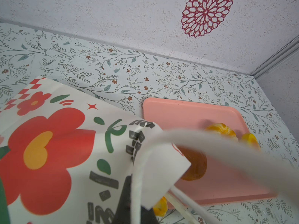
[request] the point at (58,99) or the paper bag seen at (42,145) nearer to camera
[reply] paper bag seen at (42,145)
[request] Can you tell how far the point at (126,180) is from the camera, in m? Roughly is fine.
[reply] 0.08
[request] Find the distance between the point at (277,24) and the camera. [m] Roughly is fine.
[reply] 0.56
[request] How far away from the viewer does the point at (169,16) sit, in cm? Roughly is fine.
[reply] 47
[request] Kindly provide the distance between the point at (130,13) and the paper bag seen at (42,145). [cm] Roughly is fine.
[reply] 48
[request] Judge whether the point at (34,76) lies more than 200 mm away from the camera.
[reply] yes
